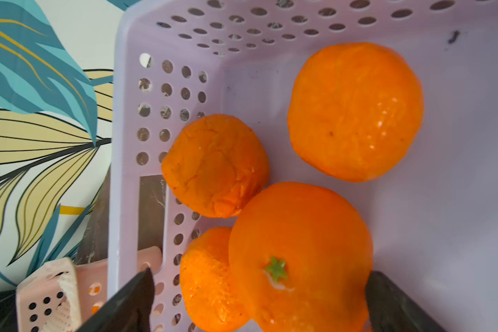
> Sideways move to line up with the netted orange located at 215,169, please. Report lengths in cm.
From here, 2.4 cm to the left.
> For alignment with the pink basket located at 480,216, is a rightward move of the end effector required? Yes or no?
Yes
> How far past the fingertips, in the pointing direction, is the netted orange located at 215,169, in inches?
That'd be 2.0 in.
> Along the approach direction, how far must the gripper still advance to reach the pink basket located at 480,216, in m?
About 0.022 m along the axis.
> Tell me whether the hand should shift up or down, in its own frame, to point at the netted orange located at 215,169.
Shift up.
